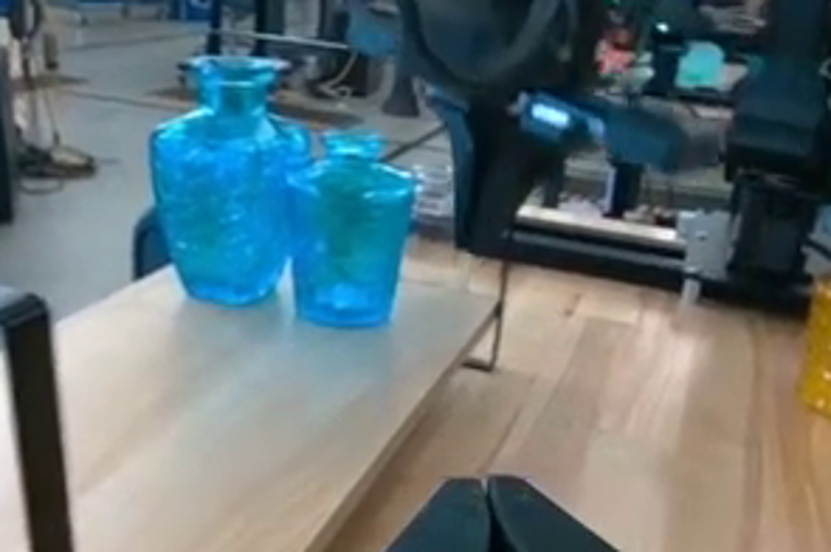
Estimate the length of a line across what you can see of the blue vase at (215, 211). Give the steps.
Actual span: about 13.7 cm
Edges: (196, 298), (250, 56)
Span in pixels = sqrt((250 - 196)^2 + (298 - 56)^2) = 248 px
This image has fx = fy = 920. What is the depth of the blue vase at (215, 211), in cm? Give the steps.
Distance = focal length * actual span / span in pixels = 920 * 13.7 / 248 = 50.8 cm
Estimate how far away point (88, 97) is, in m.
5.20
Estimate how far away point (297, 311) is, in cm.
51.2
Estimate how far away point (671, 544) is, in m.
0.41
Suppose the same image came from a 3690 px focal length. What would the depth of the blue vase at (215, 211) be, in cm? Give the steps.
Distance = focal length * actual span / span in pixels = 3690 * 13.7 / 248 = 203.8 cm
